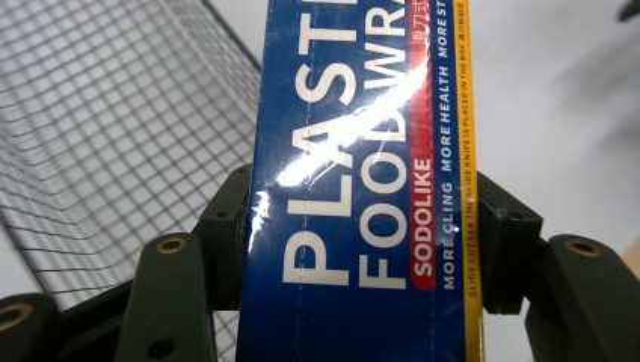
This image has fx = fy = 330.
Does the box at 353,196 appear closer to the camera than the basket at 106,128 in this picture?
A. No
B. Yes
B
